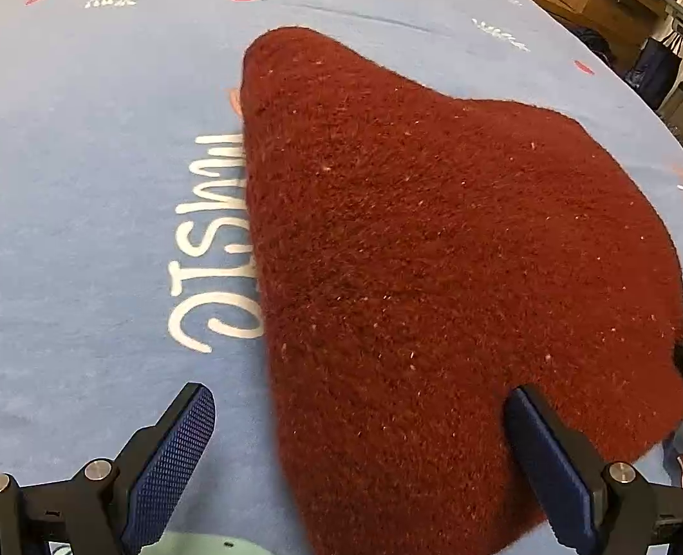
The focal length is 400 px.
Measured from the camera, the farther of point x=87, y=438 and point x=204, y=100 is point x=204, y=100.
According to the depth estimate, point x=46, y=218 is 176 mm from the camera.
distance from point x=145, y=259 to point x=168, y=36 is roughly 314 mm
